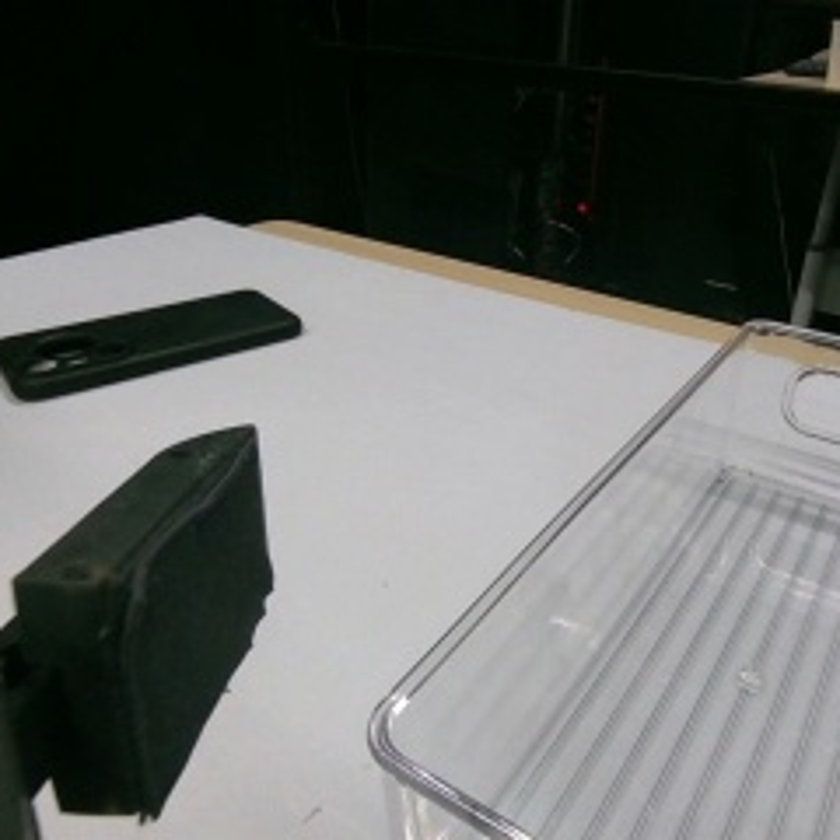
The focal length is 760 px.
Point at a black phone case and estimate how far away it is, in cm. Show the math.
Pixel: (89, 355)
Edge pixels: (2, 373), (293, 311)
Span in pixels = sqrt((293 - 2)^2 + (373 - 311)^2) = 298 px
True span ≈ 16.2 cm
Depth = focal length * true span / span in pixels = 760 * 16.2 / 298 = 41.3 cm
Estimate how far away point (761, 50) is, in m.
1.600
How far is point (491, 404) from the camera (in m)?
0.406
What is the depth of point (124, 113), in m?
1.167
